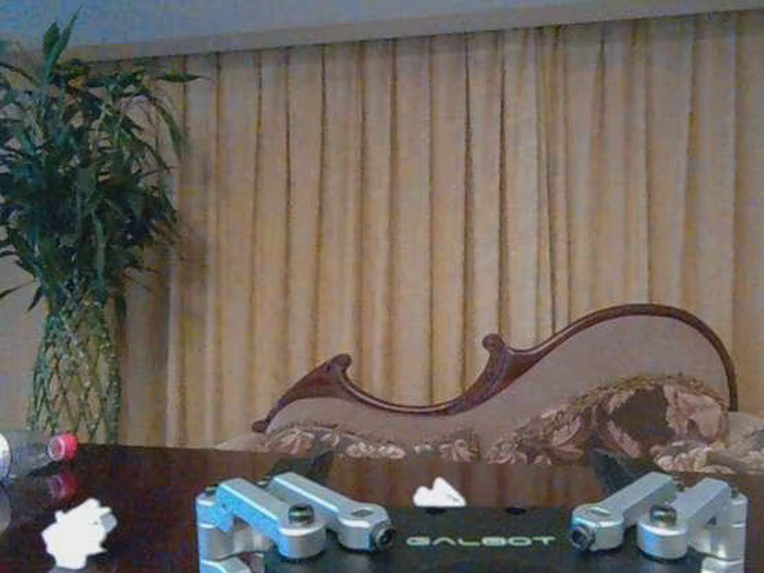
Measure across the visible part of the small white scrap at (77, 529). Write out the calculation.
True span ≈ 4.3 cm
Edge pixels: (64, 513), (96, 553)
Span in the image = √((96 - 64)² + (553 - 513)²) = 51 px
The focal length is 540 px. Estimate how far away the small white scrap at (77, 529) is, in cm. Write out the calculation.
Depth = focal length × true span / span in the image = 540 × 4.3 / 51 = 45.5 cm
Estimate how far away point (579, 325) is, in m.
1.889
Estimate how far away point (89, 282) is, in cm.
203.4
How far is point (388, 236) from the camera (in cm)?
250.1
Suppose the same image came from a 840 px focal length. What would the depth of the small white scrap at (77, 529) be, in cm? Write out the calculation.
Depth = focal length × true span / span in the image = 840 × 4.3 / 51 = 70.8 cm
